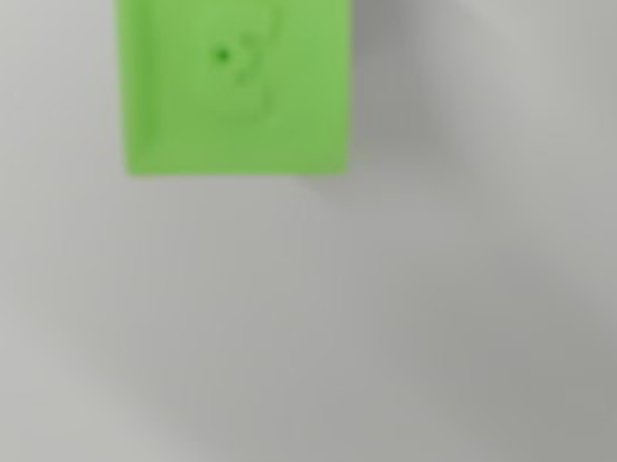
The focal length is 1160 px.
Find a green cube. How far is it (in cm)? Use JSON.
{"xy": [231, 8], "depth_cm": 27.1}
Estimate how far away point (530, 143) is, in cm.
38.7
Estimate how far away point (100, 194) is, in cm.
39.1
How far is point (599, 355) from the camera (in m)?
0.409
